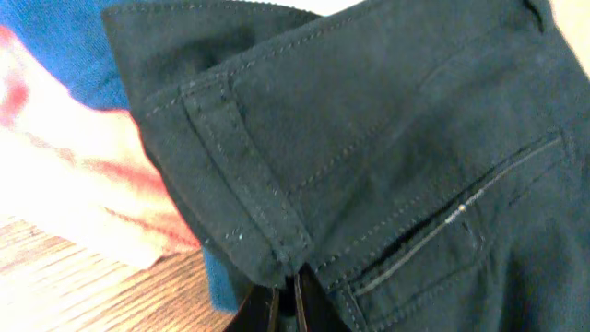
Give the range difference of the spot at (318, 44) relative to the spot at (28, 78).
=> 3 centimetres
Report the depth value at the spot at (378, 314).
=> 13 centimetres
What is the distance between the camera and the spot at (41, 181)?
=> 11 centimetres
For the spot at (479, 255) and the spot at (25, 139), which is farther from the camera?
=> the spot at (479, 255)
What's the distance to the spot at (79, 197) from the camera position?
=> 11 centimetres
